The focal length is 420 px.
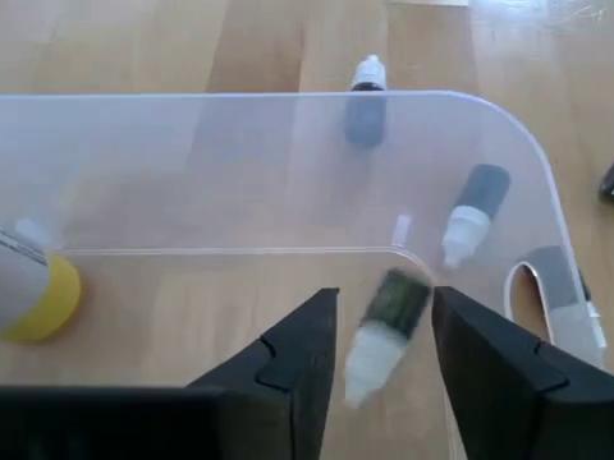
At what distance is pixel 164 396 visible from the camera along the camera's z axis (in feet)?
0.122

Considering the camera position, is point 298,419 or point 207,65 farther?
point 207,65

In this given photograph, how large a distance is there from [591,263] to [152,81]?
0.230 metres

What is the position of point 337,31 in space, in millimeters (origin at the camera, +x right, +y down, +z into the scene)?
(17, -112, 231)

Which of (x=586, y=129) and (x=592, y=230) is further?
(x=586, y=129)

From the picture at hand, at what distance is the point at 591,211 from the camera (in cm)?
17.1

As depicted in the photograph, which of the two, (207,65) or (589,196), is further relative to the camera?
(207,65)

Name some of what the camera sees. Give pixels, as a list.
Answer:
- small dark bottle (384, 330)

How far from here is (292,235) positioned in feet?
0.591

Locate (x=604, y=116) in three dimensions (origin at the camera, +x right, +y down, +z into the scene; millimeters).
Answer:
(148, -57, 191)

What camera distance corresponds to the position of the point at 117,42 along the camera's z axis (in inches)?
9.53

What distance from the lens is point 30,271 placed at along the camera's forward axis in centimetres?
15.0

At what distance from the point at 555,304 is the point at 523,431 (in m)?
0.097

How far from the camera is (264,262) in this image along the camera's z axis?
17.7 cm

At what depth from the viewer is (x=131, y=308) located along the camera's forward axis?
17.4 centimetres

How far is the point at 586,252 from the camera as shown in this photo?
0.163 meters

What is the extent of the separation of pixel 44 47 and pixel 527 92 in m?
0.264

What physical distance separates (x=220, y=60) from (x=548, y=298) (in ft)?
0.651
